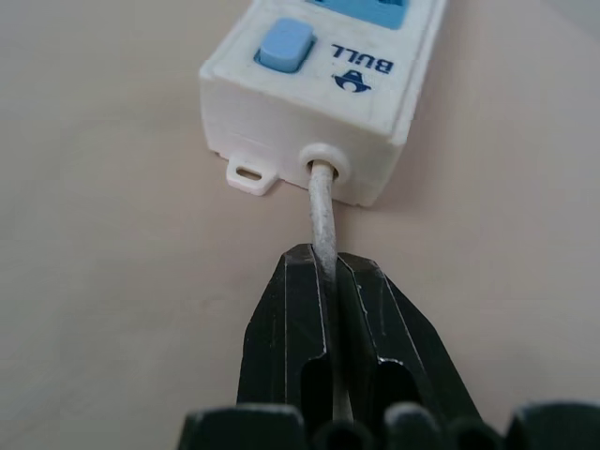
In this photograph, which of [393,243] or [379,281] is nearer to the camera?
[379,281]

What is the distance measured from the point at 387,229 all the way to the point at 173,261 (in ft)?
0.230

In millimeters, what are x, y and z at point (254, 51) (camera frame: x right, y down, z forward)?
(-13, -55, 116)

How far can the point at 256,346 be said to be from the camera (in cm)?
6.3

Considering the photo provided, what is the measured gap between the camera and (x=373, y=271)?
0.250 feet

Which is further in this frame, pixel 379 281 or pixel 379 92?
pixel 379 92

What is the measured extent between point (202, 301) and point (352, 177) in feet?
0.197

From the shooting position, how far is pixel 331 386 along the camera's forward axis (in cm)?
6.2

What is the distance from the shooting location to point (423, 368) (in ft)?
0.197

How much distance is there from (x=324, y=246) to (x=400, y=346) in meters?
0.033

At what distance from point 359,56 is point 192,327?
99mm

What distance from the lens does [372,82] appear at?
0.114 metres

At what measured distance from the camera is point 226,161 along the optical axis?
0.438ft

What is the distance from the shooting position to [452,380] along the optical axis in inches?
2.34

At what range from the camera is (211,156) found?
134 millimetres

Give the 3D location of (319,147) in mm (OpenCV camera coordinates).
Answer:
(7, -24, 114)

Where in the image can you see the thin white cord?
[321,202]

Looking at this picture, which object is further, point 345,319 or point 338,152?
point 338,152
